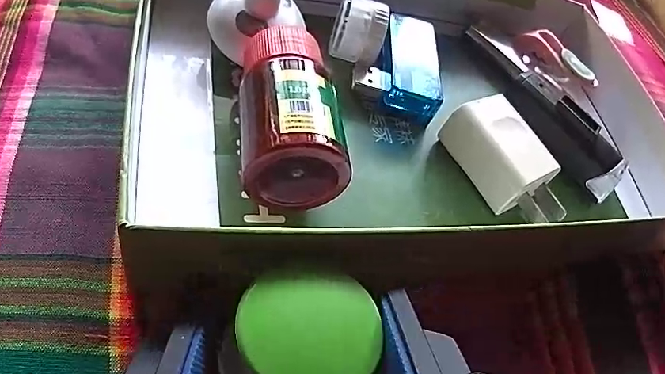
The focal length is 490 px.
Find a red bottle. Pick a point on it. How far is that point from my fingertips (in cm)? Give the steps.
Where the fingertips would meet: pixel (291, 295), depth ~ 13.1 cm
Red bottle: pixel (295, 163), depth ~ 13.0 cm
Forward = object depth - fingertip depth = 13.0 - 13.1 = -0.1 cm
Right of the fingertips ~ 0.1 cm
Down from the fingertips ~ -3.6 cm
Total distance = sqrt(forward**2 + right**2 + down**2) = sqrt((-0.1)**2 + 0.1**2 + (-3.6)**2) = 3.6 cm
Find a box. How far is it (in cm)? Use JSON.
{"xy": [176, 153], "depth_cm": 15.4}
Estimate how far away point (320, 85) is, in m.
0.144
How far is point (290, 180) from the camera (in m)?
0.134
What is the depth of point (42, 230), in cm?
12.9
